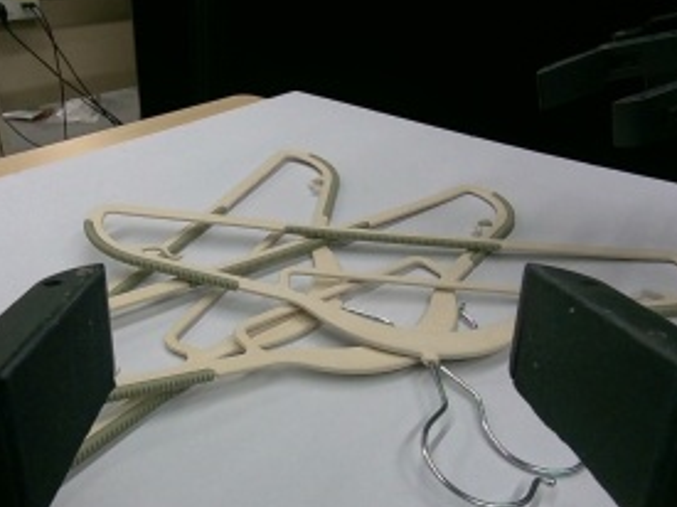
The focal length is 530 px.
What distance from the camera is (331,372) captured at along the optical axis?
0.889 ft

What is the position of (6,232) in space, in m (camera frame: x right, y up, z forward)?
(-0.236, 0.015, 0.351)

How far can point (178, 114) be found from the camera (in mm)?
671

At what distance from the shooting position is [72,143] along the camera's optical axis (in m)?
0.559

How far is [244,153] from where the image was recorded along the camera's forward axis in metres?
0.517

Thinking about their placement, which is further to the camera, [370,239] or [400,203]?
[400,203]

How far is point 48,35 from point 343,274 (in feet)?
5.649

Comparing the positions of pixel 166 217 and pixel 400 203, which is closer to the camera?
pixel 166 217

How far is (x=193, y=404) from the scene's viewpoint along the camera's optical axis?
0.799ft

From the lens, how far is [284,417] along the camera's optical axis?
0.803 feet

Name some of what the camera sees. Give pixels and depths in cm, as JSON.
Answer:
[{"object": "wall socket", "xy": [11, 6], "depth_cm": 148.8}]

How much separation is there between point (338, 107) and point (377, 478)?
1.738 feet

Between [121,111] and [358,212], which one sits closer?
[358,212]

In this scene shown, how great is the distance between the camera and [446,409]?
0.864 ft

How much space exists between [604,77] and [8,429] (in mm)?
371

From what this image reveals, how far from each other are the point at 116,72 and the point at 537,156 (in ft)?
5.664

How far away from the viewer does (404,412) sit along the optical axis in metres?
0.258

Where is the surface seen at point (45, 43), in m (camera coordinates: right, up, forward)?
(-0.942, 0.682, 1.605)
